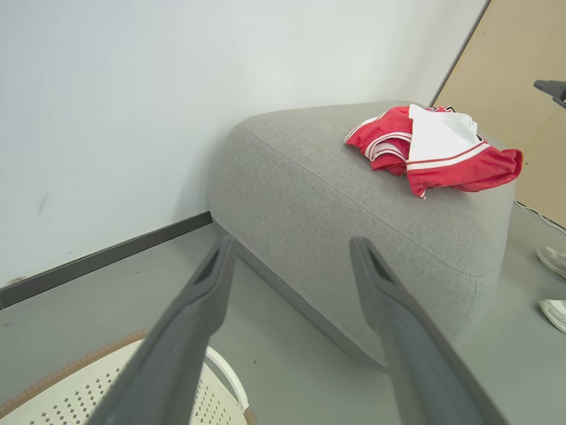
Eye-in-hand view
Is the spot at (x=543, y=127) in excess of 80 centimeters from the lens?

yes

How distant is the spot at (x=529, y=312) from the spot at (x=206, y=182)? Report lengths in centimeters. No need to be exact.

101 centimeters

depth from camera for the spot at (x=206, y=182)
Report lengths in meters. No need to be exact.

0.68 meters

